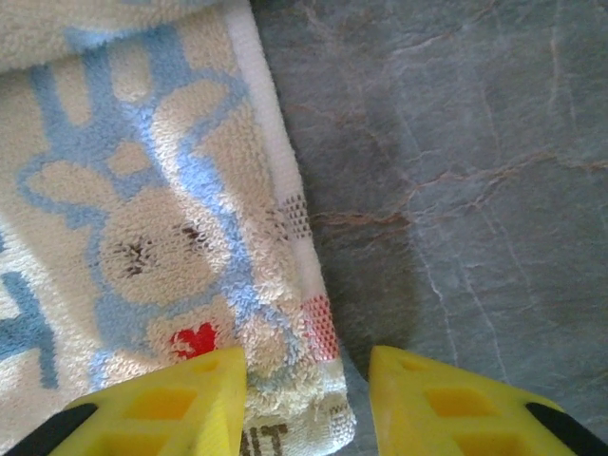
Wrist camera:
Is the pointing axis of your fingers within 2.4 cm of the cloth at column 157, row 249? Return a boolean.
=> false
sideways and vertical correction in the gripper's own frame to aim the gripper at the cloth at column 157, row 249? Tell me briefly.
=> You'd move 4 cm to the left and 3 cm up.
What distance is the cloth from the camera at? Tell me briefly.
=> Around 9 cm.
